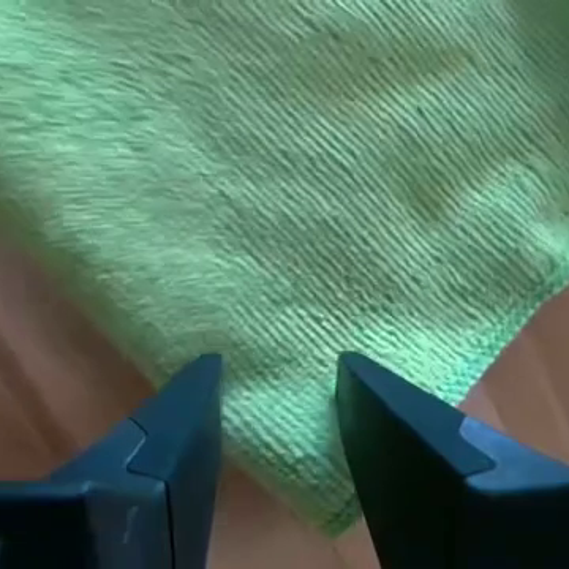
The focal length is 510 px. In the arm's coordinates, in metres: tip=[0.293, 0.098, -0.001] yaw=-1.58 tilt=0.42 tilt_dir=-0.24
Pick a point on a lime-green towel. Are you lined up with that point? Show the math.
Lime-green towel: pixel (307, 179)
Spot straight below the gripper: (281, 372)
Gap right in the picture ≈ 0.008 m
Gap up in the picture ≈ 0.043 m
Picture right, in the arm's axes = (cos(yaw), sin(yaw)) = (cos(-1.58), sin(-1.58)) = (-0.009, -1.000)
Picture up, in the arm's axes = (-sin(yaw), cos(yaw)) = (1.000, -0.009)
Move = gap right × picture right + gap up × picture up = 0.008 × (-0.009, -1.000) + 0.043 × (1.000, -0.009) = (0.043, -0.008) m
New position = tip + move = (0.293, 0.098) + (0.043, -0.008) = (0.336, 0.090) m
Distance to move = √(0.043² + (-0.008)²) = 0.044 m
Lined up (within 0.02 m)? 0.044 ≥ 0.02, so no
